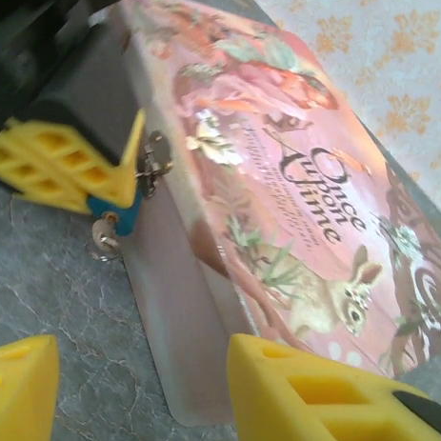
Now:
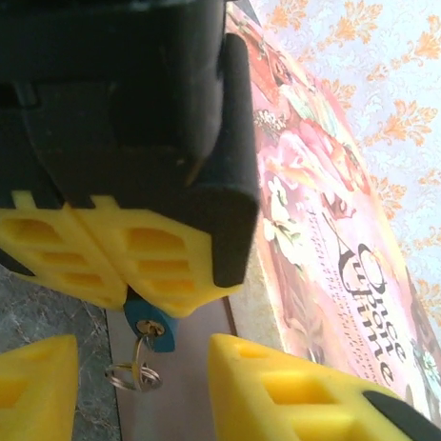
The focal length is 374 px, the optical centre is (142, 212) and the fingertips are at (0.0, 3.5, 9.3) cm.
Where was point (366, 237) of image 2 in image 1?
[325, 142]
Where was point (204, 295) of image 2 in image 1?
[119, 179]
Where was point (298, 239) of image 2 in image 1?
[229, 148]
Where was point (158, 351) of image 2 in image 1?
[120, 234]
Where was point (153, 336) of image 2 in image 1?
[113, 223]
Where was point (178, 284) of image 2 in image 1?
[96, 172]
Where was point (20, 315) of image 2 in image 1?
[50, 254]
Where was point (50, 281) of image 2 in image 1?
[36, 195]
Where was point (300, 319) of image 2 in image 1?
[223, 196]
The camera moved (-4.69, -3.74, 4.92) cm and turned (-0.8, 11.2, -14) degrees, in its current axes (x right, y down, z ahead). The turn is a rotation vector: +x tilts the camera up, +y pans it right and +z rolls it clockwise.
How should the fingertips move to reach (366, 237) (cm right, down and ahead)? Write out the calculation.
Same point in image 1: (325, 142)
Lens distortion: small
Corrected for the turn = (325, 142) rotated by (0.8, -11.2, 14) degrees = (253, 177)
Parallax in x = 253 - 366 = -113 px
Pixels from centre = 253 - 142 = 111 px
Depth = (focal length · move right - pixels from centre · move ahead) / parallax = (374 · (-4.69) - 111 · 4.92) / (-113) = (-1754.06 - 546.12) / (-113) = -2300.18 / (-113) = 20.4 cm
Right of the camera = (x - centre x) · depth / focal length = (366 - 142) · 20.4 / 374 = 12.2 cm
Down from the camera = (y - centre y) · depth / focal length = (237 - 212) · 20.4 / 374 = 1.4 cm
From the fingertips = (right, down, depth) - fingertips = (12.2, 1.4, 20.4) - (0.0, 3.5, 9.3) = (12.2, -2.1, 11.1) cm
Between the fingers? no
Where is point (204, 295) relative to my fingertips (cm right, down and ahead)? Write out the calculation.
Same point in image 1: (119, 179)
Lens distortion: small
Corrected for the turn = (119, 179) rotated by (0.8, -11.2, 14) degrees = (54, 159)
Parallax in x = 54 - 204 = -150 px
Pixels from centre = 54 - 142 = -88 px
Depth = (focal length · move right - pixels from centre · move ahead) / parallax = (374 · (-4.69) - (-88) · 4.92) / (-150) = (-1754.06 - (-432.96)) / (-150) = -1321.1 / (-150) = 8.8 cm
Right of the camera = (x - centre x) · depth / focal length = (204 - 142) · 8.8 / 374 = 1.5 cm
Down from the camera = (y - centre y) · depth / focal length = (295 - 212) · 8.8 / 374 = 2.0 cm
From the fingertips = (right, down, depth) - fingertips = (1.5, 2.0, 8.8) - (0.0, 3.5, 9.3) = (1.5, -1.5, -0.5) cm
Between the fingers? maybe
